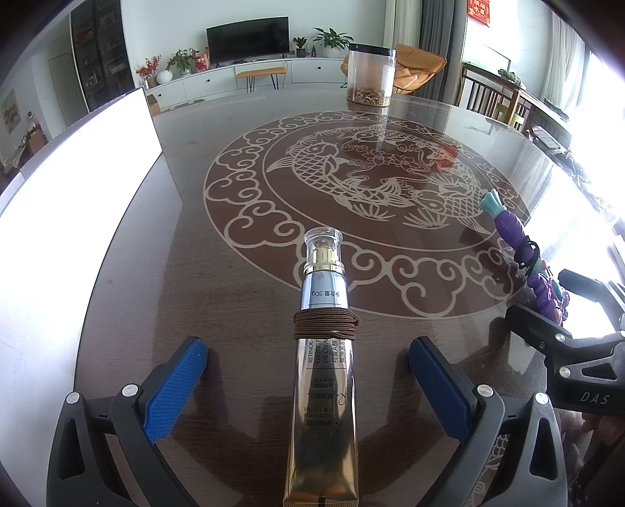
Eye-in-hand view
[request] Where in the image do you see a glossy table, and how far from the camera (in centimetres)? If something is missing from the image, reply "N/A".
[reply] (234,242), 15.5 centimetres
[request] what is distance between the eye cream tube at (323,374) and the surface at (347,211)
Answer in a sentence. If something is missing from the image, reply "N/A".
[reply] The distance is about 12.1 centimetres.
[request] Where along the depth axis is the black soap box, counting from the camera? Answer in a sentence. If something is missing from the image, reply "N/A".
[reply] N/A
